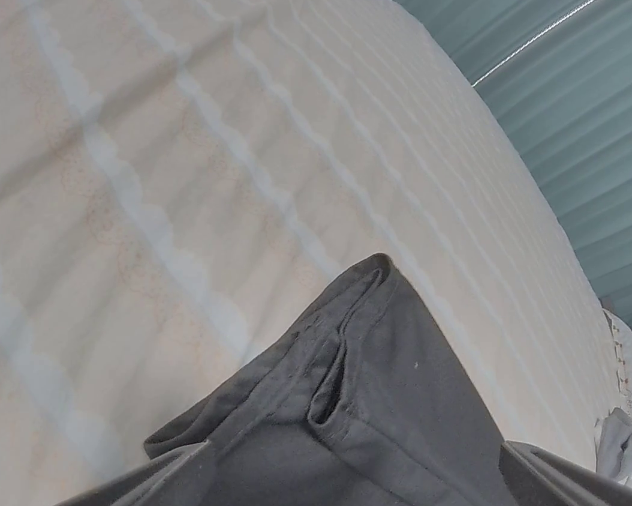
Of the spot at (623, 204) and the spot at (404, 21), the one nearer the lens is the spot at (404, 21).
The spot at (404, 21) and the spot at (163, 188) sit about 1016 mm from each other.
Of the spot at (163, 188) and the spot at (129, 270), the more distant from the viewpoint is the spot at (163, 188).
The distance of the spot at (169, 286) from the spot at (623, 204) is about 1806 mm.
